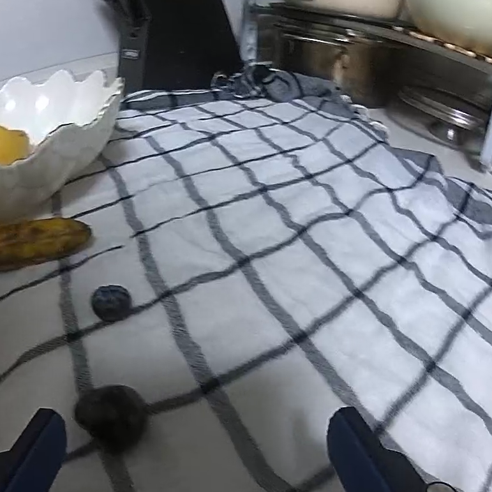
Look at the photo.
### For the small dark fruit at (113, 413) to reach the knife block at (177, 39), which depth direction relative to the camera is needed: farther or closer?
Farther.

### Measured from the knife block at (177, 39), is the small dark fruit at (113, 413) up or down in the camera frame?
Down.

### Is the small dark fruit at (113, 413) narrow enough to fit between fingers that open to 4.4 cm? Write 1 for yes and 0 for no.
1

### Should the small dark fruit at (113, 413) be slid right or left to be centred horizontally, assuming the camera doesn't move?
Right.

